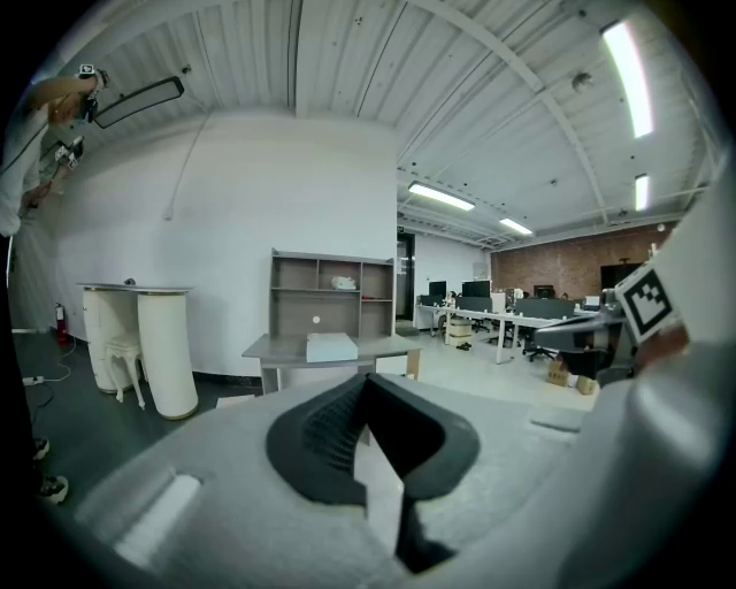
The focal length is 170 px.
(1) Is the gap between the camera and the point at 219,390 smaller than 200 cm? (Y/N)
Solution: Y
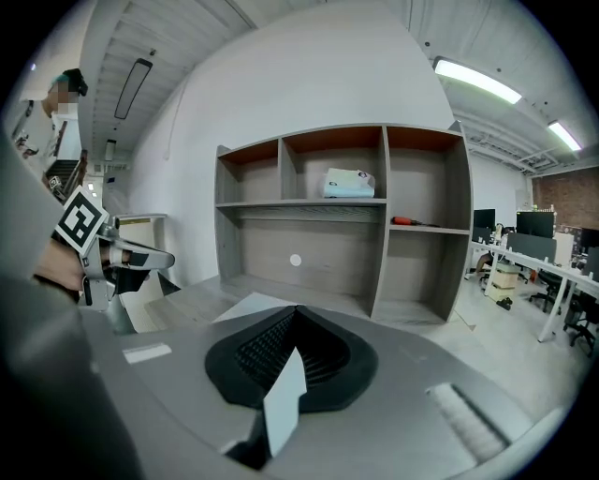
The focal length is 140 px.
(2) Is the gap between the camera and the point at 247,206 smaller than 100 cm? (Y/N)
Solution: Y
